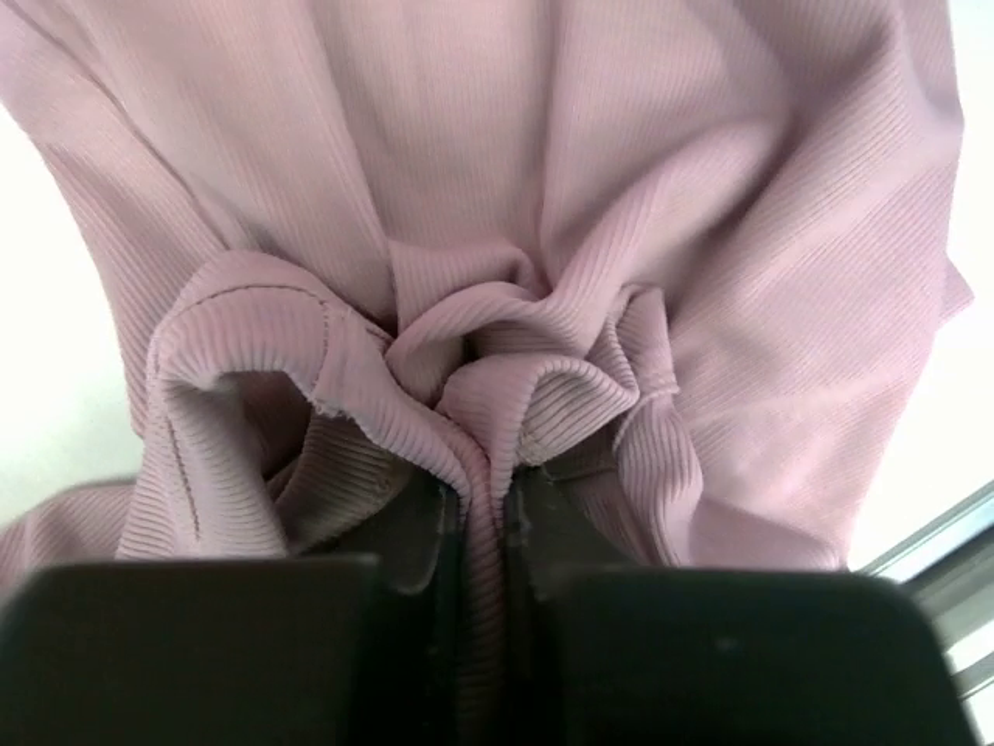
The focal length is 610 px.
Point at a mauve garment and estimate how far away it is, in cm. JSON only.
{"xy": [457, 240], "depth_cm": 13.2}
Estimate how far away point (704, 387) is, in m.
0.135
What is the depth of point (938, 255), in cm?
13.1
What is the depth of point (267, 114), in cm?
11.5
